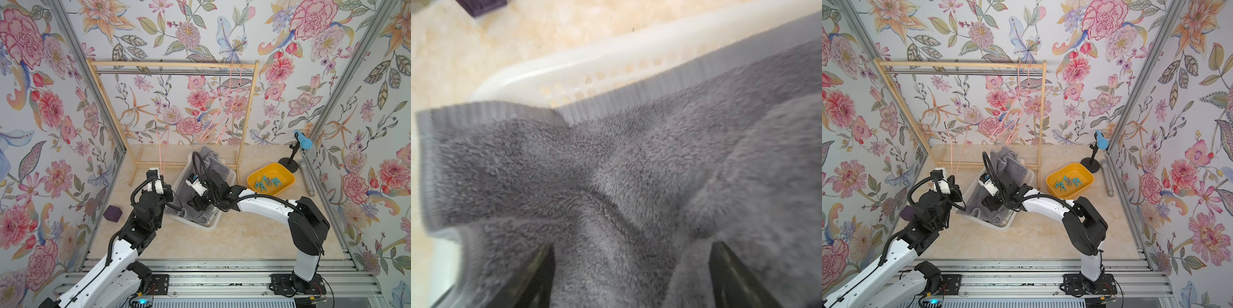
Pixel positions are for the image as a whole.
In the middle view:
Prompt: On which side, left or right, of the fingers is the white basket at (x=594, y=70)? Tell me briefly.
Response: Hmm, left.

Prompt: Along the direction of approach, how far does the white basket at (x=594, y=70) lie ahead of the tips, in centimeters? Tell me briefly.
Response: Approx. 9.5 centimetres.

